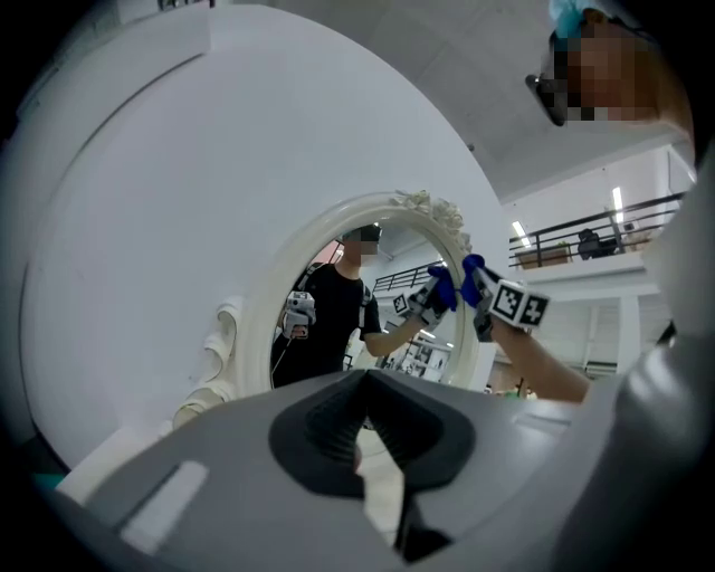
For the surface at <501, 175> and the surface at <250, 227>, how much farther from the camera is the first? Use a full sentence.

The distance from the camera to the surface at <501, 175> minus the distance to the surface at <250, 227> comes out to 2576 mm.

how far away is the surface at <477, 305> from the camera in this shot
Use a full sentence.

From the lens, the surface at <477, 305> is about 329 mm away.

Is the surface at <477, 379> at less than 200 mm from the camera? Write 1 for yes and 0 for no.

0

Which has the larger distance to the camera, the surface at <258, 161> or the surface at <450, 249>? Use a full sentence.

Of the surface at <258, 161> and the surface at <450, 249>, the camera is farther from the surface at <450, 249>.

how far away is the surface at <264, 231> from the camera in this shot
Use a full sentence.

Relative to the camera, the surface at <264, 231> sits at a depth of 247 mm.

